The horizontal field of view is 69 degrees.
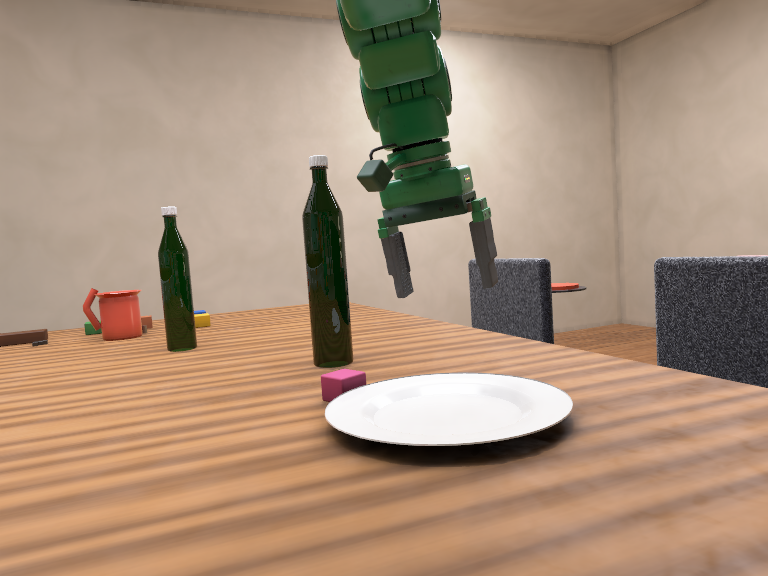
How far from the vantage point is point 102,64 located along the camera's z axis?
3735 millimetres

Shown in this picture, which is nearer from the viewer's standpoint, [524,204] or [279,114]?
[279,114]

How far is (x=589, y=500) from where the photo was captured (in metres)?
0.397

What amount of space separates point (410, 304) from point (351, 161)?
49.74 inches

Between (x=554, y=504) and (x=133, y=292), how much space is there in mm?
1273

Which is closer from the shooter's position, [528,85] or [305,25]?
[305,25]

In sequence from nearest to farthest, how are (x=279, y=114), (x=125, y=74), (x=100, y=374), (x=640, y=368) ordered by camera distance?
(x=640, y=368) → (x=100, y=374) → (x=125, y=74) → (x=279, y=114)

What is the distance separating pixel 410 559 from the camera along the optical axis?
0.338 m

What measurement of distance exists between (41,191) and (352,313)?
301.0 cm

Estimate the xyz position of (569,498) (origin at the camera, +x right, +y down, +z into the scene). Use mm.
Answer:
(133, 151, 402)

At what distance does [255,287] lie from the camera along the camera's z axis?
418.5cm

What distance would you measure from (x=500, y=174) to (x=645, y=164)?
138.9 cm

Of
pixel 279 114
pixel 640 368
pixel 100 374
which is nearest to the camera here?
pixel 640 368

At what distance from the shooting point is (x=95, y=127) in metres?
3.736

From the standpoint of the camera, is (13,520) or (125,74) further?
(125,74)

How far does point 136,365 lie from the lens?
103.9cm

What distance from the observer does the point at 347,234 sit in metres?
4.444

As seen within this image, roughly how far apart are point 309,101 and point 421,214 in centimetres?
396.4

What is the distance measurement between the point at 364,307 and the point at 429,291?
3008 millimetres

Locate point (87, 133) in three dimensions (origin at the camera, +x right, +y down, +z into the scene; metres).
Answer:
(-1.974, -1.028, 3.719)

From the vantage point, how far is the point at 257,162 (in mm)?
4151

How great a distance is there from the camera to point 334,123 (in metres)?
4.364

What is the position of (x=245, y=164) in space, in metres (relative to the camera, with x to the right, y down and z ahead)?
(-1.021, -0.910, 4.119)
